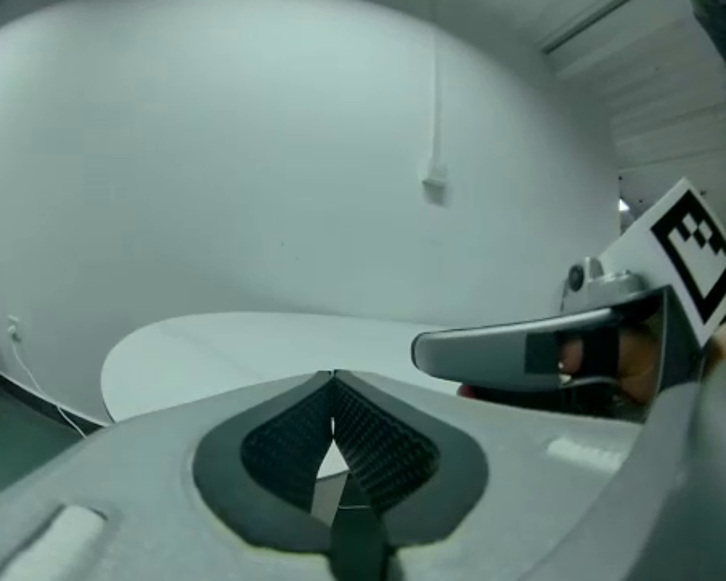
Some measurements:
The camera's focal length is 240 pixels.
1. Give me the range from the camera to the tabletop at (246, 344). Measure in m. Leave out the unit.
0.468
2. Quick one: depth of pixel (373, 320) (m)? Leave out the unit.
0.866
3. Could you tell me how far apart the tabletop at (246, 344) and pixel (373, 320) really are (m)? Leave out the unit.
0.484
